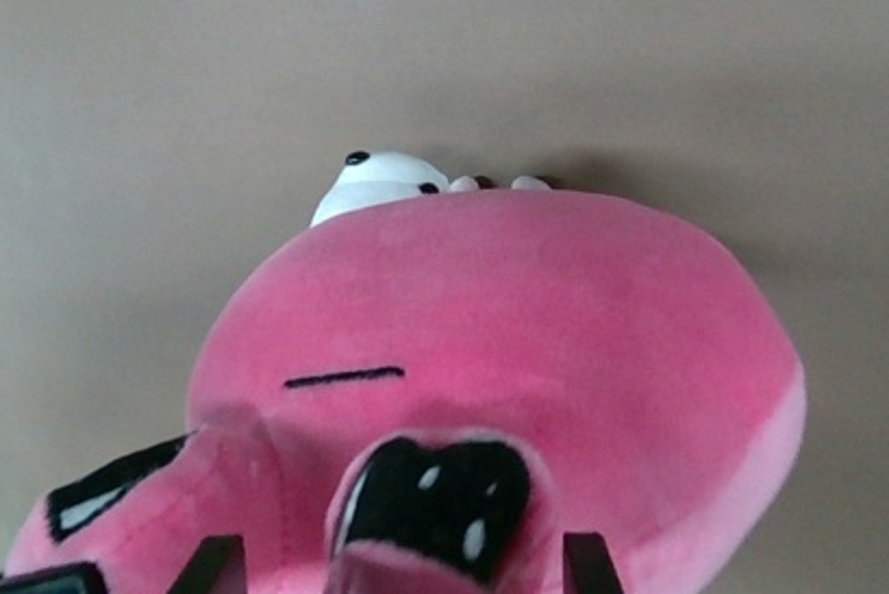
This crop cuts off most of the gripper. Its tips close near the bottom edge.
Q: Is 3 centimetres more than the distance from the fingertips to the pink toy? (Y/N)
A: N
